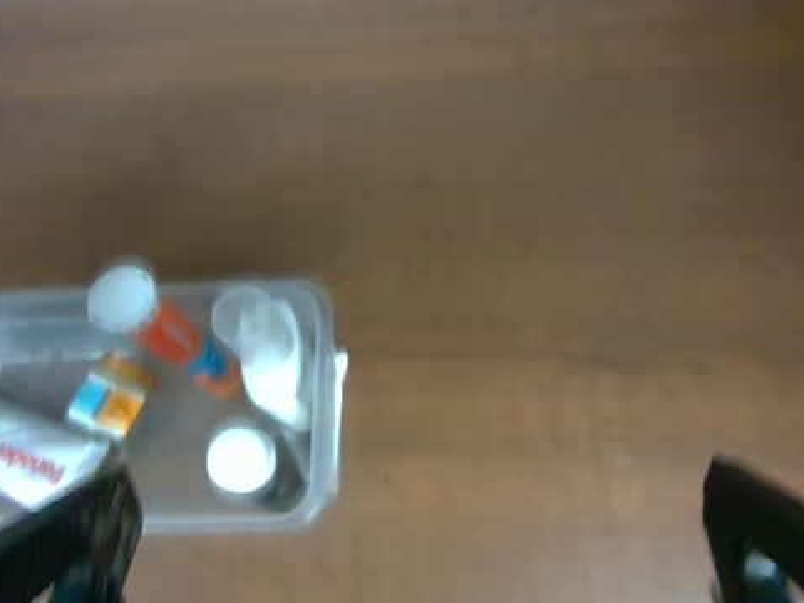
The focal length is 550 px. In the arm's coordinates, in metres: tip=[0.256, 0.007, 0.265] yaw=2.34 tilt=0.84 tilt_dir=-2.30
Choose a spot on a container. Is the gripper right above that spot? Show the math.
Container: pixel (10, 344)
Going straight down, the gripper lands at: (430, 523)
Offset right in the picture ≈ -0.302 m
Offset up in the picture ≈ 0.116 m
Picture right, in the arm's axes = (cos(yaw), sin(yaw)) = (cos(2.34), sin(2.34)) = (-0.696, 0.718)
Picture up, in the arm's axes = (-sin(yaw), cos(yaw)) = (-0.718, -0.696)
Move = offset right × picture right + offset up × picture up = -0.302 × (-0.696, 0.718) + 0.116 × (-0.718, -0.696) = (0.127, -0.298) m
Goal = tip + move = (0.256, 0.007) + (0.127, -0.298) = (0.383, -0.291) m
Length of the move = √(0.127² + (-0.298)²) = 0.324 m
Lined up (within 0.02 m)? 0.324 ≥ 0.02, so no
